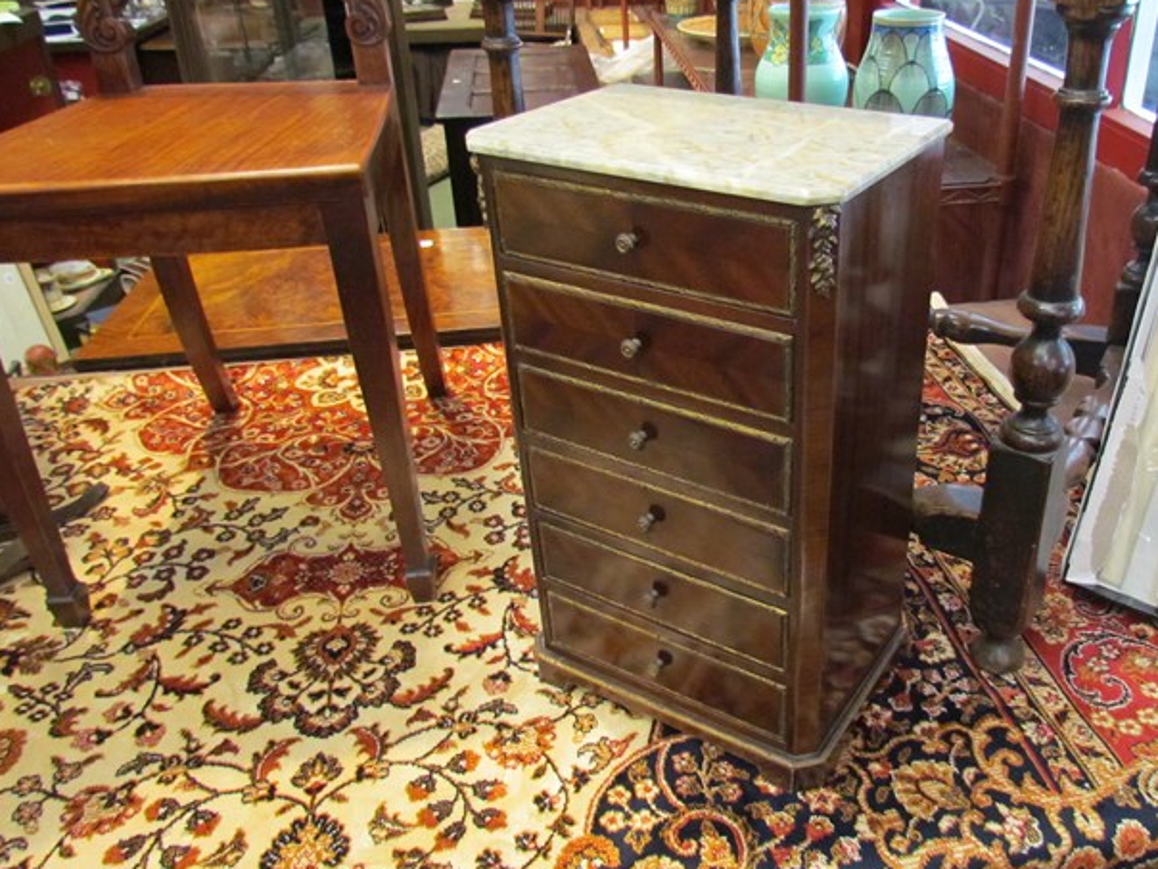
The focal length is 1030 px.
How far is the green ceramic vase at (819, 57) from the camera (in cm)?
166.4
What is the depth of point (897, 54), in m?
1.641
